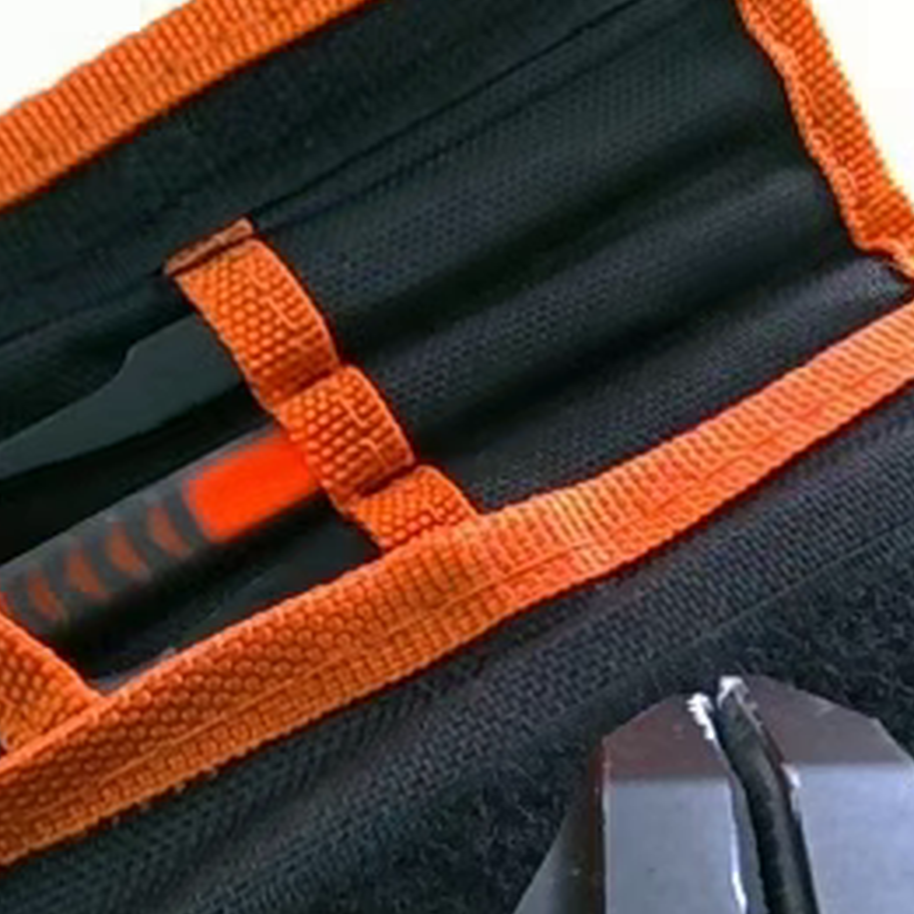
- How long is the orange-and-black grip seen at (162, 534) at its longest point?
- Roughly 3.2 cm
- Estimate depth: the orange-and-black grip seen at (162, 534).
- Roughly 13.5 cm
